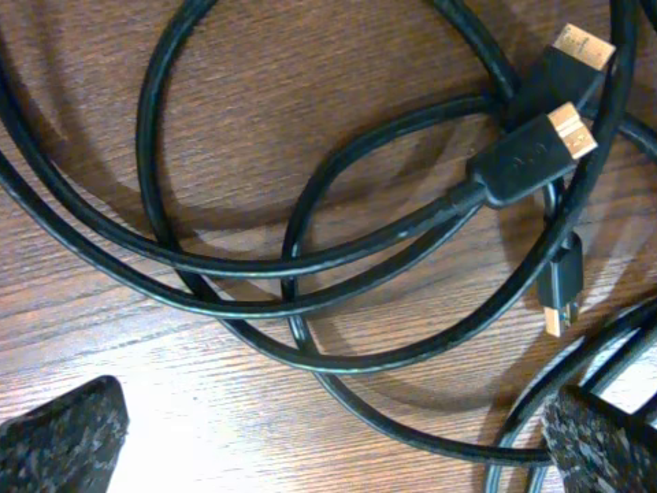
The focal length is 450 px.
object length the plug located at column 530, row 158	1.0 inches.
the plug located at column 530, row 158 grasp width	0.6 inches.
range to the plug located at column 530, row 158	4.1 inches.
